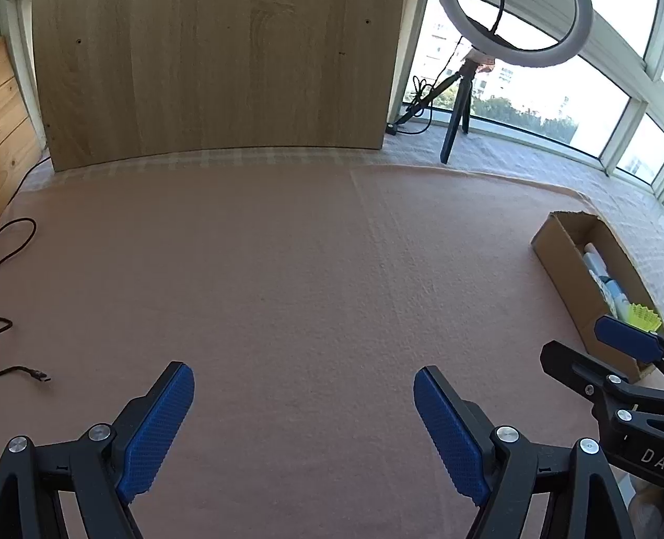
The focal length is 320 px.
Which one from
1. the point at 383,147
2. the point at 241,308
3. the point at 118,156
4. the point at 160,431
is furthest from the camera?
the point at 383,147

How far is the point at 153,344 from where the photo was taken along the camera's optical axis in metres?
0.24

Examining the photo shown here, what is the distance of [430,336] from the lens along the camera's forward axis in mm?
293

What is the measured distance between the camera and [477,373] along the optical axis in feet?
0.90

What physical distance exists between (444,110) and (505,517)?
0.75 meters

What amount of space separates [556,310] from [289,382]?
1.128 feet

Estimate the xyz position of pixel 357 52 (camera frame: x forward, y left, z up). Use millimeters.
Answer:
(384, -43, 311)

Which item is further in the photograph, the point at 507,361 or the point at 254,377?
the point at 507,361

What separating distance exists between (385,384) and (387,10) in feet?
1.56

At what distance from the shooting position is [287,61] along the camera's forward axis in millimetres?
375

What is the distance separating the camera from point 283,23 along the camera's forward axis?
0.34m

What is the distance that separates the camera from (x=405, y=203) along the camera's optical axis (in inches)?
16.29

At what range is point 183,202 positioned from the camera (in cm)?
35.6

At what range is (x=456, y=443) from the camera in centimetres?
7.6

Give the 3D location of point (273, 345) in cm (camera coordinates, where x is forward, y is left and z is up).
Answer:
(26.3, 4.9, -6.4)

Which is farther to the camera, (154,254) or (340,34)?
(340,34)

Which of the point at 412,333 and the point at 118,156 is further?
the point at 118,156

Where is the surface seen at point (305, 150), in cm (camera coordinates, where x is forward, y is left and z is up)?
(46.5, 3.8, 18.3)

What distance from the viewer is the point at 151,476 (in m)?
0.06

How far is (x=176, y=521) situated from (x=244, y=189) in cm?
36.4

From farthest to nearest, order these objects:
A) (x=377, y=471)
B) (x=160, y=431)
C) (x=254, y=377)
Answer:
(x=254, y=377) → (x=377, y=471) → (x=160, y=431)

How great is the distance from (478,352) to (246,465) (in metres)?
0.23

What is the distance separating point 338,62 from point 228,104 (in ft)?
0.55
